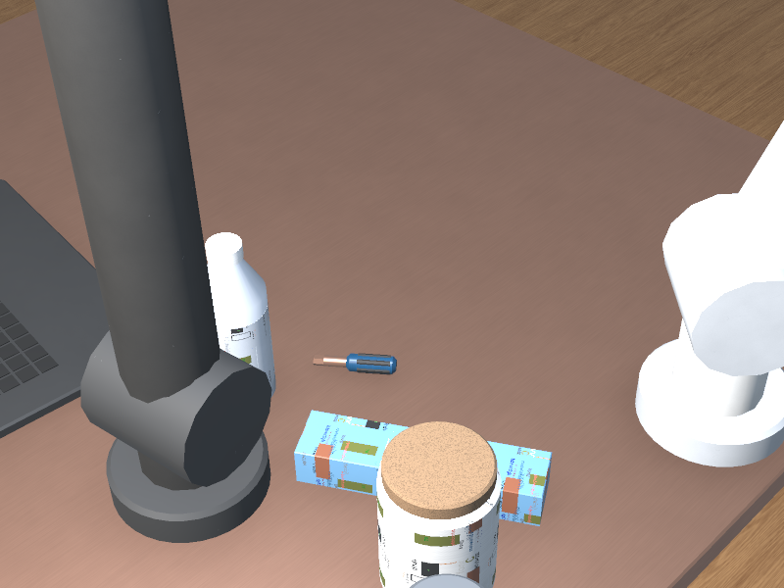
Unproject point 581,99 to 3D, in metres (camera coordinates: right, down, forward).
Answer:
(0.221, -0.227, 1.488)

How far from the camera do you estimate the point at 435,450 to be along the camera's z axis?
905 mm

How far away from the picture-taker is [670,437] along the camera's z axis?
41.72 inches

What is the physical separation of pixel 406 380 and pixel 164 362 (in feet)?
0.96

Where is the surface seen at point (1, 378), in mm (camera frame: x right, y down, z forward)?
(-348, 76, 1135)

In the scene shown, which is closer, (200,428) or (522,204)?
(200,428)

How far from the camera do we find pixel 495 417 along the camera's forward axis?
1.11 metres

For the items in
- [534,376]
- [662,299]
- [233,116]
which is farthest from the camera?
[233,116]

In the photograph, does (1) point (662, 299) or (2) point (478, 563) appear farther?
(1) point (662, 299)

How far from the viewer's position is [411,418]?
1.11 meters

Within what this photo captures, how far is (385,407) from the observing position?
1119mm

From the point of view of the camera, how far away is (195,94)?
1507mm

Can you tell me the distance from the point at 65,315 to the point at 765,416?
2.095 feet

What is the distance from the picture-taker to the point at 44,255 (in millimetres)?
1265

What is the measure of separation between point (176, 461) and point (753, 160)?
764mm

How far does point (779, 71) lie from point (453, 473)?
6.993ft

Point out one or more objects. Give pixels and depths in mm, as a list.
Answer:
- jar (437, 506): 868 mm

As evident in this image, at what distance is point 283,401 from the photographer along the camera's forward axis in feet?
3.69
